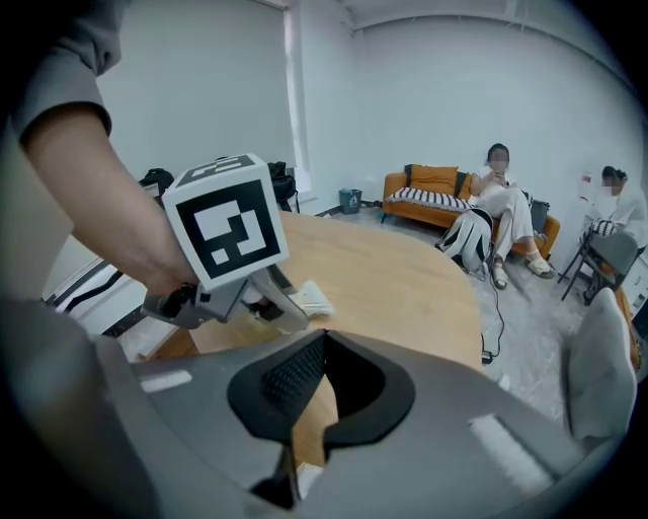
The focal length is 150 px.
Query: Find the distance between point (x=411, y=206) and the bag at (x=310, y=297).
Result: 146.8 cm.
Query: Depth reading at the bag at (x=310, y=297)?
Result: 21.4 cm.
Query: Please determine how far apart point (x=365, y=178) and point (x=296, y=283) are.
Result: 228.9 cm.
